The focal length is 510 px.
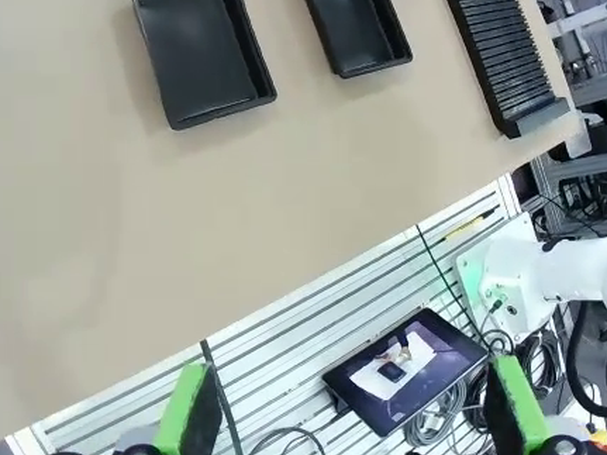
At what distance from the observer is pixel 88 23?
52.5 cm

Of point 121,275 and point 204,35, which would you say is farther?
point 204,35

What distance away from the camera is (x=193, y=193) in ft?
1.90

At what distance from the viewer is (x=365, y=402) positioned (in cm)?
74.1

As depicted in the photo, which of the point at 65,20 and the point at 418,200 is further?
the point at 418,200

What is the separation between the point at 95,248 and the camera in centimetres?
52.5

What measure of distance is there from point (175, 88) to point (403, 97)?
0.34 meters

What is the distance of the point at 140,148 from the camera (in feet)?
1.81

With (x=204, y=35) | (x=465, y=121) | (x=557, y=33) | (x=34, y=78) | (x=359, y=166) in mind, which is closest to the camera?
(x=34, y=78)

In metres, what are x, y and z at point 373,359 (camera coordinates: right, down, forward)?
(0.112, 0.217, 0.804)

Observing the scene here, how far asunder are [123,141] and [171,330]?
21.9 cm

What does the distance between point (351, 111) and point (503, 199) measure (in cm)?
48.9

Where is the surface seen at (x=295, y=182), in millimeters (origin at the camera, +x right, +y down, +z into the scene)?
(-11, -57, 641)

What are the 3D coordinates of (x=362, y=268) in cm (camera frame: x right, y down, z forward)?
(9.8, 6.8, 84.1)

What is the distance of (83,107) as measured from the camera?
0.52 meters

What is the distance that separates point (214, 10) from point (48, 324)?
0.42 m

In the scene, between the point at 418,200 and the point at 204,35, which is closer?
the point at 204,35

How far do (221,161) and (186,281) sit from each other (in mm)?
146

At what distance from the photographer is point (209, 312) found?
58.1cm

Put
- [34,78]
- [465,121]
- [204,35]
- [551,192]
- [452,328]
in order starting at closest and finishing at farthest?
[34,78] < [204,35] < [465,121] < [452,328] < [551,192]

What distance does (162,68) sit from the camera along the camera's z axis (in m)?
0.56

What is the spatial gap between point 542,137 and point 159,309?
745mm

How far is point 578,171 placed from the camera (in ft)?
6.08
